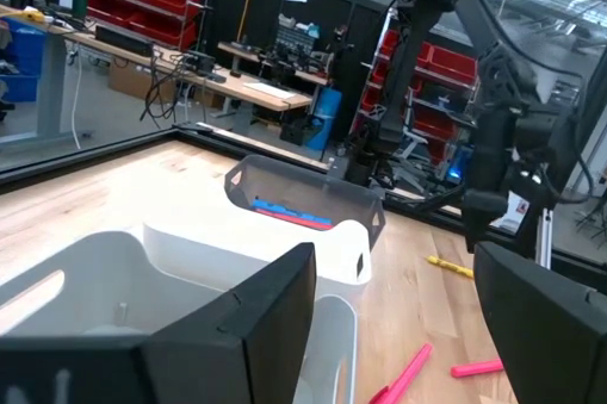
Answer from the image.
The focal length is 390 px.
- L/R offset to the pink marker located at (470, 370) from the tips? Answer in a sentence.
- Seen from the wrist camera, the pink marker located at (470, 370) is offset from the fingertips by 9.6 centimetres right.
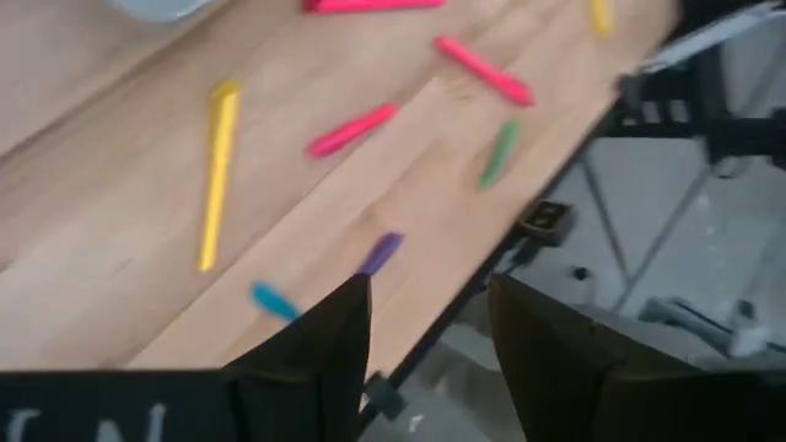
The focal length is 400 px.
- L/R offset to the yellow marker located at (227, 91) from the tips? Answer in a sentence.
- Seen from the wrist camera, the yellow marker located at (227, 91) is offset from the fingertips by 12.8 centimetres left.
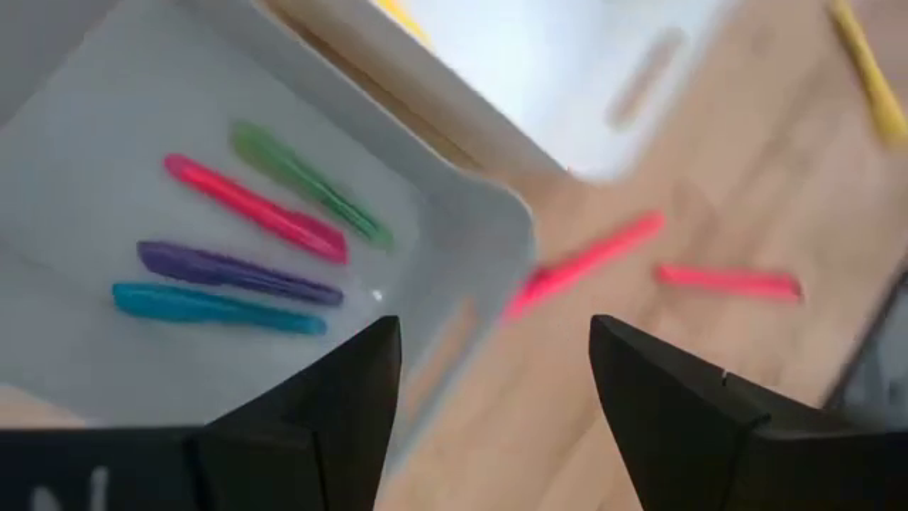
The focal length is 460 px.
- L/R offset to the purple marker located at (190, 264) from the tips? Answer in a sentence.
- Seen from the wrist camera, the purple marker located at (190, 264) is offset from the fingertips by 13.0 centimetres left.
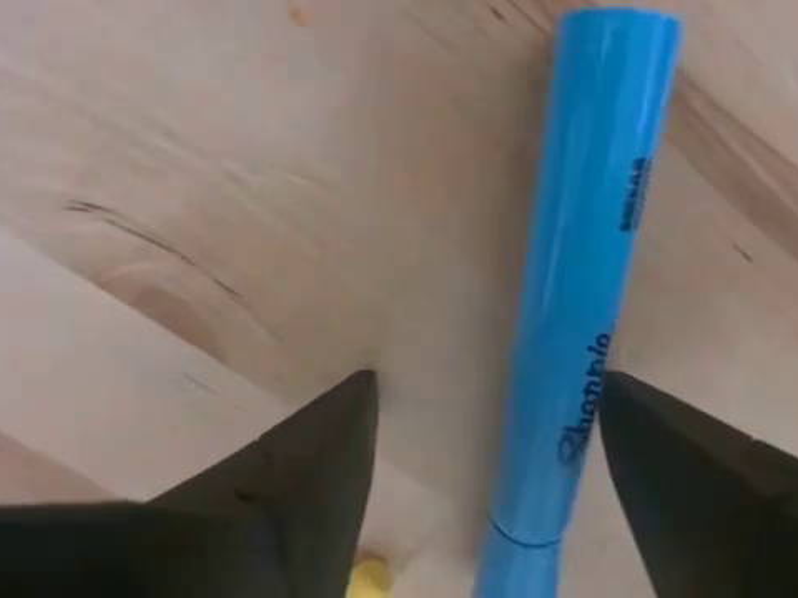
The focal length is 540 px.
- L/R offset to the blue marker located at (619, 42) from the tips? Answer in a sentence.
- Seen from the wrist camera, the blue marker located at (619, 42) is offset from the fingertips by 1.4 centimetres right.
